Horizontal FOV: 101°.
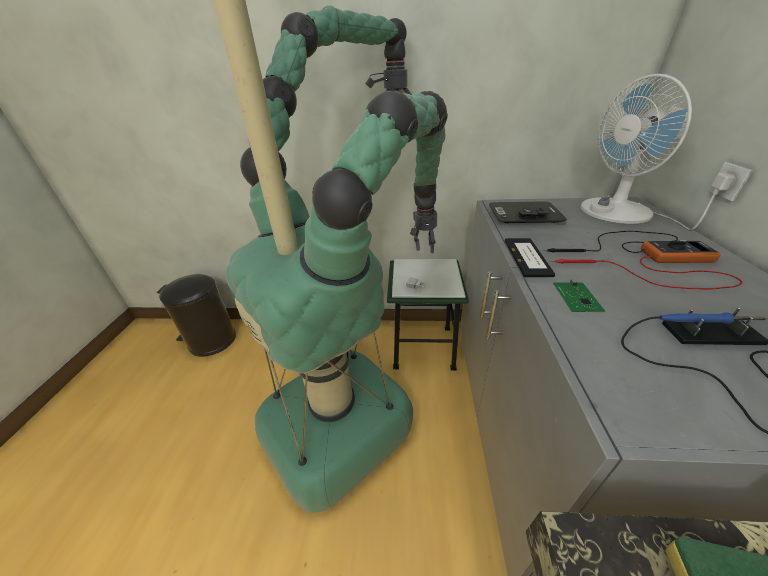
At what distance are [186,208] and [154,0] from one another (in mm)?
766

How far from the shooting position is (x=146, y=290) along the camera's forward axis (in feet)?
6.072

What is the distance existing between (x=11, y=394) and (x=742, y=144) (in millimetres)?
2725

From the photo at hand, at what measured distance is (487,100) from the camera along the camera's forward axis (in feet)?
3.966

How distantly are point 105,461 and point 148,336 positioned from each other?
75.4 cm

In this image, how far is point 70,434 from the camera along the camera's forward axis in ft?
4.429

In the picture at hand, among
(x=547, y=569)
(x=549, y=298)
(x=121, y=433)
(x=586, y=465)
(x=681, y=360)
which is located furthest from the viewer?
(x=121, y=433)

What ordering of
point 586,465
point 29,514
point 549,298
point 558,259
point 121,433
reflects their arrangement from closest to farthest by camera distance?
point 586,465 < point 549,298 < point 558,259 < point 29,514 < point 121,433

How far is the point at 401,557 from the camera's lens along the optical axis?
0.974m

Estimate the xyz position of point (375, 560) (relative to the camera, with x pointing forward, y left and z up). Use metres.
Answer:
(0.970, 0.026, -0.829)

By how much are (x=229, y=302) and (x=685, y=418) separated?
1.946m

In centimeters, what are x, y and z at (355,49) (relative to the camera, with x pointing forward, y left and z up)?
(114.1, 10.2, 85.4)

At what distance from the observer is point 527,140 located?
4.201ft

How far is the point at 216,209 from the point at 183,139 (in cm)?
31.3

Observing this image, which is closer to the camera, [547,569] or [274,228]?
[547,569]

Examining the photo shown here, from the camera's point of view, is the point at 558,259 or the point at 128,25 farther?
the point at 128,25

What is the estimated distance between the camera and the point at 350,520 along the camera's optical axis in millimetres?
1057

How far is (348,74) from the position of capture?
46.68 inches

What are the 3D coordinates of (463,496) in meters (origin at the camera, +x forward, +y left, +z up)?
(1.102, -0.275, -0.721)

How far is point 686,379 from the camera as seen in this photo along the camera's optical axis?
1.763 feet

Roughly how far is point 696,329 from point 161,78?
180.4cm

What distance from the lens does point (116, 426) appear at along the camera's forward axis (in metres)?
1.372

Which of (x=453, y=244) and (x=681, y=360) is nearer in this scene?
(x=681, y=360)
